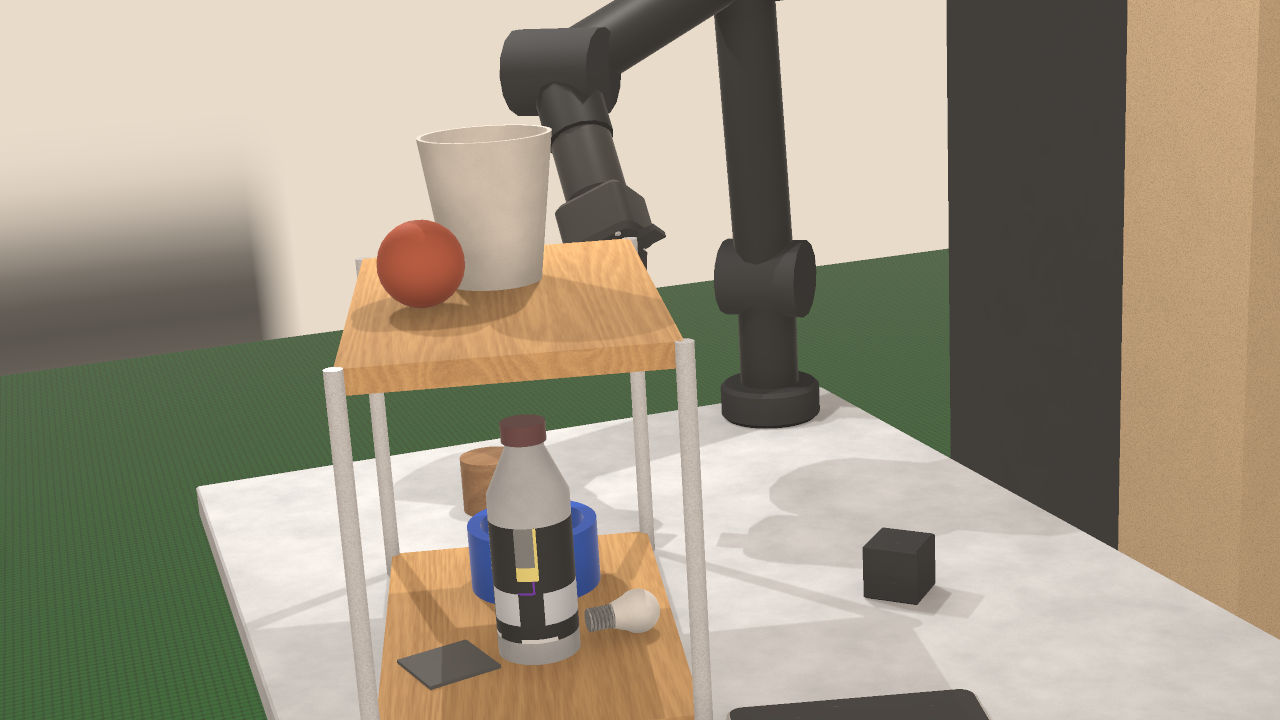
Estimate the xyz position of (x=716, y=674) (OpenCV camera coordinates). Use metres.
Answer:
(0.051, 0.209, 1.130)

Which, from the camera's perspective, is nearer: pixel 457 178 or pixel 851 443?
pixel 457 178

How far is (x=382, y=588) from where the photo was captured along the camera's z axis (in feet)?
4.292

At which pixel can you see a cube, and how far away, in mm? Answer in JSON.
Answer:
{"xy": [899, 565], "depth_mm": 1218}

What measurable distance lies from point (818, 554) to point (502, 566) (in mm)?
313

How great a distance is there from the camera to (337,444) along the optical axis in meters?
0.969

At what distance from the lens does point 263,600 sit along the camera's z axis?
51.12 inches

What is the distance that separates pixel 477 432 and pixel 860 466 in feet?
10.104

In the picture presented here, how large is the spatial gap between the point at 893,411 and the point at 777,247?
2952 millimetres

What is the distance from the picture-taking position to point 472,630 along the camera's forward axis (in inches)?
46.57

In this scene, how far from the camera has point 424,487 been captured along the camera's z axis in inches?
60.38

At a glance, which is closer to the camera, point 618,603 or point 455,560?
point 618,603

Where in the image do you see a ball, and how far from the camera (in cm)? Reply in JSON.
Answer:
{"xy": [420, 263], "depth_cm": 106.8}

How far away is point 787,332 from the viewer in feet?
5.392

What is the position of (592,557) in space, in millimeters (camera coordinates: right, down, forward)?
(-35, 144, 1237)

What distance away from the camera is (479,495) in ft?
4.734

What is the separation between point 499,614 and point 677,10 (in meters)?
0.601

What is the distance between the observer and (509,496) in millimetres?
1097

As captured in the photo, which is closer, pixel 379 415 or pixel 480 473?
pixel 379 415
